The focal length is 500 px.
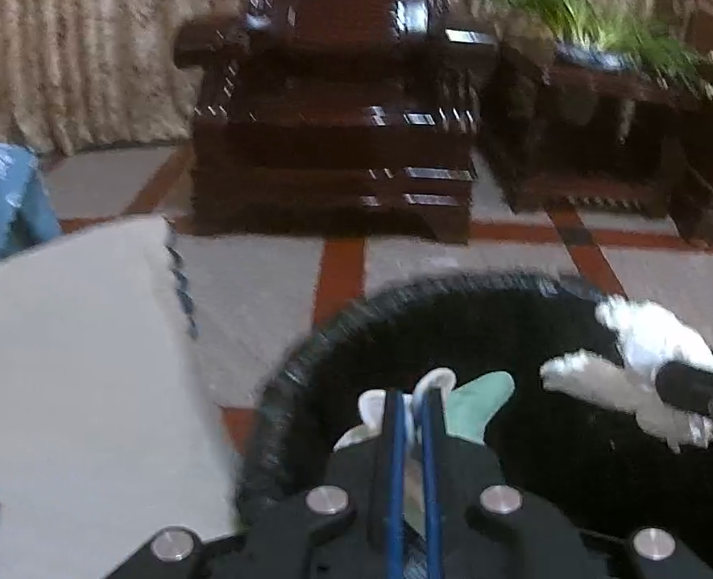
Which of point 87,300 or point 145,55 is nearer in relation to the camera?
point 87,300

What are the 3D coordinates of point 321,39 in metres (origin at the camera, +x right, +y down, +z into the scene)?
(-0.146, -0.894, 1.617)

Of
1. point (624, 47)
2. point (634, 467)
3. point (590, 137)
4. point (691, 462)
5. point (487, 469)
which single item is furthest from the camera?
point (590, 137)

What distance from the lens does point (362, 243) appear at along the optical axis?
141.3 centimetres

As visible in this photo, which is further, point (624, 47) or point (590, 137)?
point (590, 137)

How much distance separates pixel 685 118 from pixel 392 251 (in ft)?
3.831

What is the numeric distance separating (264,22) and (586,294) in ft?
5.335

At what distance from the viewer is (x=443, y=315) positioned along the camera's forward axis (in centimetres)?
38.8

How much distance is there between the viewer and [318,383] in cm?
32.4

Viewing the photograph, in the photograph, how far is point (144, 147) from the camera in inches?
82.29

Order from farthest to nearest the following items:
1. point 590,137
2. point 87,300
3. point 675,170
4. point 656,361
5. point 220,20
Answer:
point 590,137
point 675,170
point 220,20
point 87,300
point 656,361

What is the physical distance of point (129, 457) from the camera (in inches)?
11.69

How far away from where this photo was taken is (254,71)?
1417 millimetres

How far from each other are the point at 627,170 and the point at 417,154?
93.4cm

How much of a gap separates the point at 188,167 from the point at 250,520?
1.848 meters

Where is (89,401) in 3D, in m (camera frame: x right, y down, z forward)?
(-0.206, 0.084, 0.333)

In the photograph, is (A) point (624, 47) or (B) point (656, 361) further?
(A) point (624, 47)

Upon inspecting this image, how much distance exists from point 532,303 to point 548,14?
1442 mm

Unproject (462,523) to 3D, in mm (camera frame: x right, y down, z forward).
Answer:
(17, 40, 77)

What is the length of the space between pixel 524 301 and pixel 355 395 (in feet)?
0.510

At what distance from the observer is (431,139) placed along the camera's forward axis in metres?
1.250

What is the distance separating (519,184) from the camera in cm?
153.6

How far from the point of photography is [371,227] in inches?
57.82
